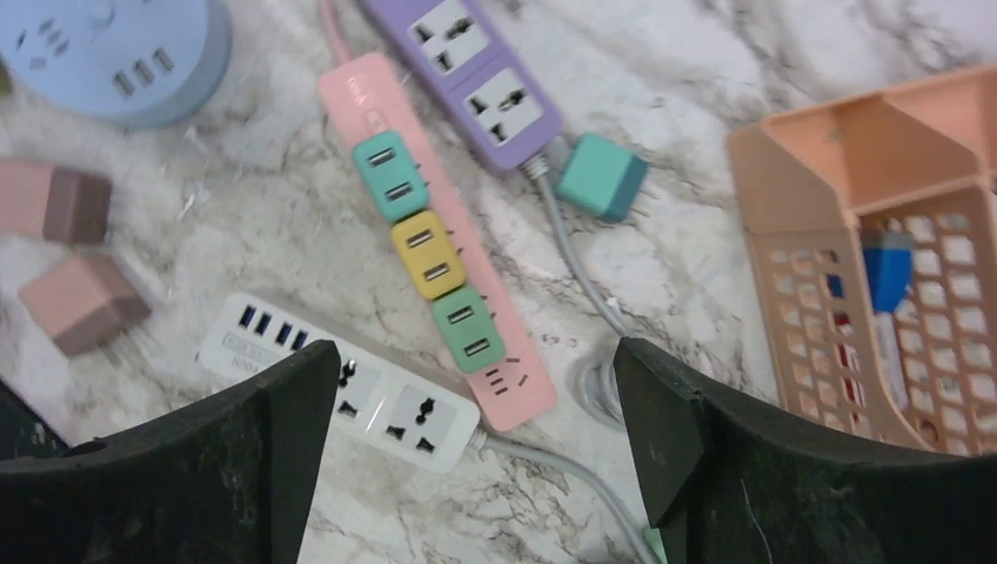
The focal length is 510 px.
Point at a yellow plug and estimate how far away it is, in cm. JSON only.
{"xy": [420, 240], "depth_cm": 24.8}
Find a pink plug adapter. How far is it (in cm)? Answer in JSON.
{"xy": [361, 91], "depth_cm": 28.3}
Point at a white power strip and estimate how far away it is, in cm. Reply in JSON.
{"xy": [403, 414], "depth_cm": 29.3}
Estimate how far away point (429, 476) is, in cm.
32.8
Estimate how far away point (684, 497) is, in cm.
9.8
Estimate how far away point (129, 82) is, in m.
0.268
